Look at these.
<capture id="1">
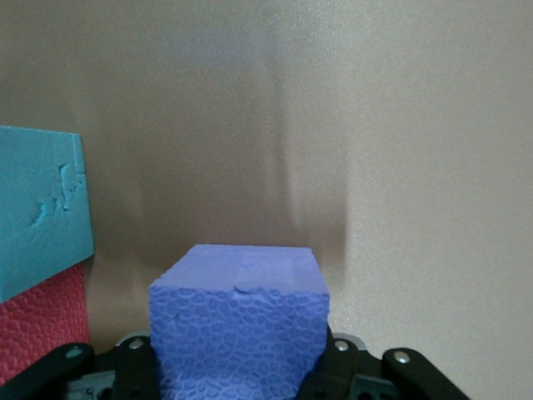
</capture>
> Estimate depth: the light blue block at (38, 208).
12.7 cm
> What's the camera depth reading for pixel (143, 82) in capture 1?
15.3 cm
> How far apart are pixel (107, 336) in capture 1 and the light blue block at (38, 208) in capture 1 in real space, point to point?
8.3 cm
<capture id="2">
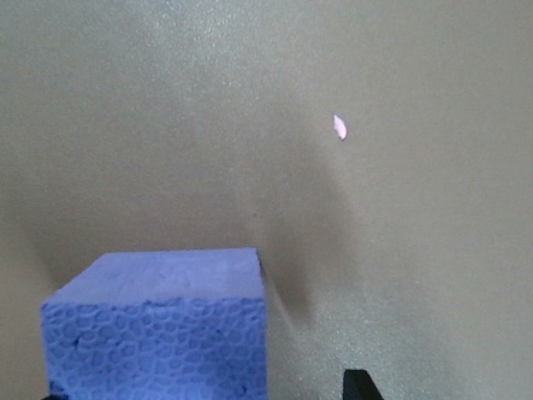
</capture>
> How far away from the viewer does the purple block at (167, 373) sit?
11.9 cm
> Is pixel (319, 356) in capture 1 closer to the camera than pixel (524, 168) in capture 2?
yep
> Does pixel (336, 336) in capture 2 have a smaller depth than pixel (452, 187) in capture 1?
nope
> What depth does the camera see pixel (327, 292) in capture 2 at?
18.2 cm
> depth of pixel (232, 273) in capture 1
11.8 cm
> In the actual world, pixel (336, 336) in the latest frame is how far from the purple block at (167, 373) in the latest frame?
8.5 cm
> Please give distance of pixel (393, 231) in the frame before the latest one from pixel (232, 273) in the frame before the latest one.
8.8 cm
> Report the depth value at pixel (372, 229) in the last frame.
18.0 cm
